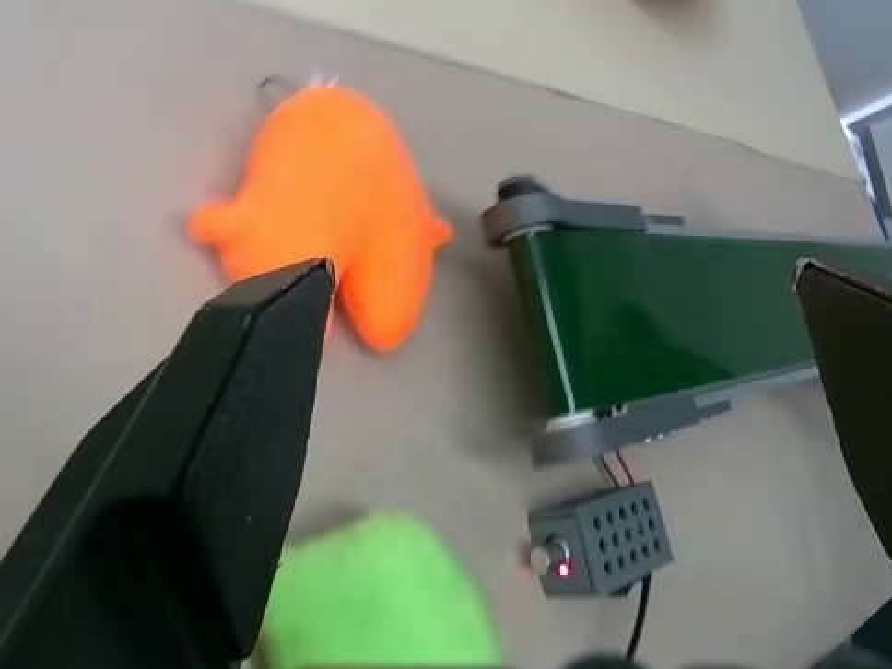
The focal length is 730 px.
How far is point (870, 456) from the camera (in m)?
0.086
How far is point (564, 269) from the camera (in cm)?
31.3
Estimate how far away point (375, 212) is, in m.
0.281
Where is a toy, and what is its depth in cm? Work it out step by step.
Pixel: (330, 188)
Endpoints: (250, 151), (427, 288)
Size in the image = √((427 - 250)² + (288 - 151)²) = 224 px
Actual size ≈ 8.7 cm
Distance = focal length × actual size / size in the image = 730 × 8.7 / 224 = 28.4 cm
